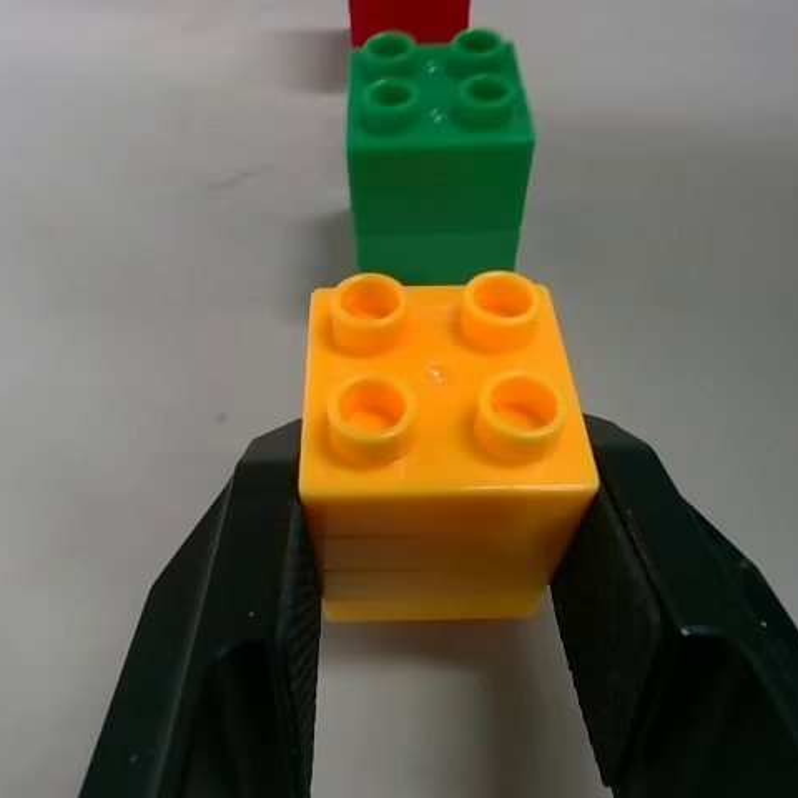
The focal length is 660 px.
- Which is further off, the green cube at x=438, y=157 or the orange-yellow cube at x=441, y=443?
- the green cube
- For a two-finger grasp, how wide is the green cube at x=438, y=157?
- 3.2 cm
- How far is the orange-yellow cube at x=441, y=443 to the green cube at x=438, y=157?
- 6.2 cm
